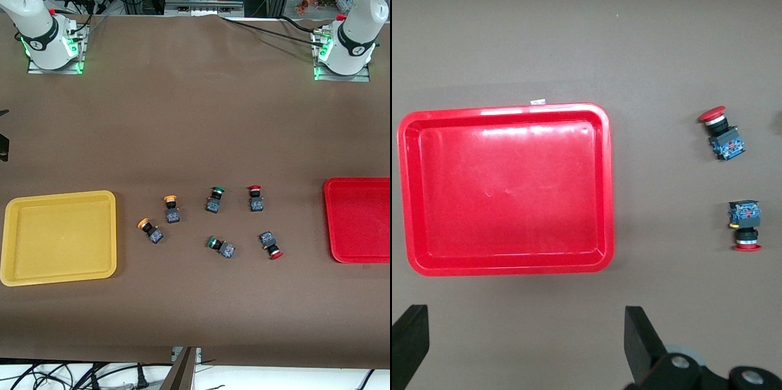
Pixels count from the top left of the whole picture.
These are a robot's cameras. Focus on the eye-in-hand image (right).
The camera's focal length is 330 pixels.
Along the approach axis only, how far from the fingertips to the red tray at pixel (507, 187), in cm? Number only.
38.2

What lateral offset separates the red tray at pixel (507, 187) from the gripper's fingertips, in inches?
left 2.2

